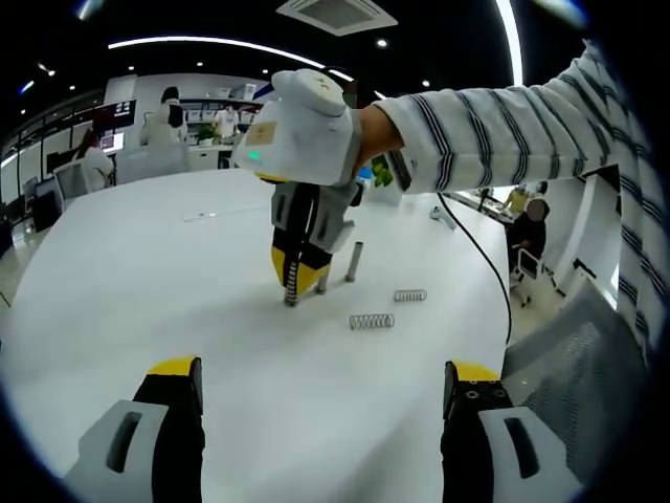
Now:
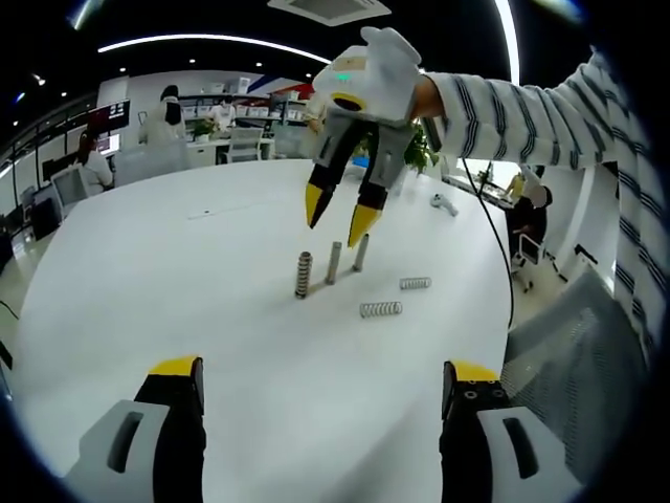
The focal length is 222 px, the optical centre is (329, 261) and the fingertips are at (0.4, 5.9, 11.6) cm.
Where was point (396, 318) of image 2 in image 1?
[389, 331]
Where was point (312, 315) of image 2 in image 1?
[303, 324]
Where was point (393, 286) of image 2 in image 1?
[386, 298]
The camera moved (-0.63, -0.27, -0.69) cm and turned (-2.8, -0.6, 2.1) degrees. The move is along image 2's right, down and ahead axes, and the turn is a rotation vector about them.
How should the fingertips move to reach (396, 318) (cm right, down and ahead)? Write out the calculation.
Same point in image 1: (389, 331)
Lens distortion: small
Without the rotation = (389, 331) rotated by (2.8, 0.6, -2.1) degrees = (393, 317)
Parallax in x = 393 - 396 = -3 px, too small to triangulate
Estimated depth ≈ 25.5 cm
Right of the camera ≈ 8.2 cm
Down from the camera ≈ 7.0 cm
Offset = (right, down, depth) - fingertips = (8.2, 7.0, 25.5) - (0.4, 5.9, 11.6) = (7.8, 1.1, 13.9) cm
If I closed now, would that point be between the fingertips? no
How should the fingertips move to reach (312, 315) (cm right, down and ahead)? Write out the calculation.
Same point in image 1: (303, 324)
Lens distortion: small
Without the rotation = (303, 324) rotated by (2.8, 0.6, -2.1) degrees = (308, 313)
Parallax in x = 308 - 312 = -4 px, too small to triangulate
Estimated depth ≈ 24.1 cm
Right of the camera ≈ -1.9 cm
Down from the camera ≈ 6.1 cm
Offset = (right, down, depth) - fingertips = (-1.9, 6.1, 24.1) - (0.4, 5.9, 11.6) = (-2.3, 0.2, 12.5) cm
If I closed now, would that point be between the fingertips? no
